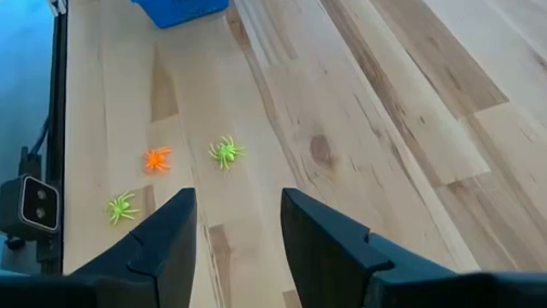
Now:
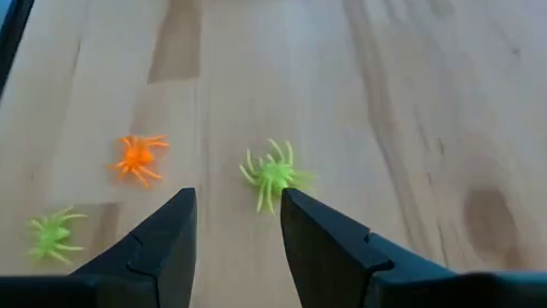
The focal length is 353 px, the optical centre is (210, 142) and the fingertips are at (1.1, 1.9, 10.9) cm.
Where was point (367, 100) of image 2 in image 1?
[264, 107]
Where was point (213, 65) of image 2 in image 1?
[185, 106]
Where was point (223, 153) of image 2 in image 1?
[199, 147]
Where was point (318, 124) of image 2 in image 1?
[242, 123]
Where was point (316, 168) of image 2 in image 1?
[244, 143]
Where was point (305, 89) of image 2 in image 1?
[234, 108]
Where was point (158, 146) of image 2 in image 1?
[165, 152]
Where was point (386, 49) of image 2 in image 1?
[269, 81]
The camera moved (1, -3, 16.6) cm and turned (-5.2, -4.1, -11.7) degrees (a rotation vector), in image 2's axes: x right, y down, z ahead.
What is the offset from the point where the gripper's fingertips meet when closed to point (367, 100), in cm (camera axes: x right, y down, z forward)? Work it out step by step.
In image 1: (264, 107)
Lens distortion: small
Corrected for the turn = (264, 107) rotated by (5.2, 4.1, 11.7) degrees = (300, 88)
Shift in x = 300 - 367 = -67 px
Pixels from centre = 300 - 210 = 90 px
Depth = (focal length * move right - pixels from centre * move ahead) / shift = (353 * 1 - 90 * 16.6) / (-67) = (353 - 1494) / (-67) = -1141 / (-67) = 17.0 cm
Right of the camera = (x - centre x) * depth / focal length = (367 - 210) * 17.0 / 353 = 7.6 cm
Down from the camera = (y - centre y) * depth / focal length = (100 - 142) * 17.0 / 353 = -2.0 cm
Offset = (right, down, depth) - fingertips = (7.6, -2.0, 17.0) - (1.1, 1.9, 10.9) = (6.5, -3.9, 6.1) cm
Would the fingertips close on that exact spot? no
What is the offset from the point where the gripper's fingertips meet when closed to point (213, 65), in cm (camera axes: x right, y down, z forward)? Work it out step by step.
In image 1: (185, 106)
Lens distortion: small
Corrected for the turn = (185, 106) rotated by (5.2, 4.1, 11.7) degrees = (221, 72)
Shift in x = 221 - 213 = 8 px, too small to triangulate
Estimated depth ≈ 19.8 cm
Right of the camera = (x - centre x) * depth / focal length = (213 - 210) * 19.8 / 353 = 0.2 cm
Down from the camera = (y - centre y) * depth / focal length = (65 - 142) * 19.8 / 353 = -4.3 cm
Offset = (right, down, depth) - fingertips = (0.2, -4.3, 19.8) - (1.1, 1.9, 10.9) = (-0.9, -6.2, 8.9) cm
Would the fingertips close on that exact spot? no
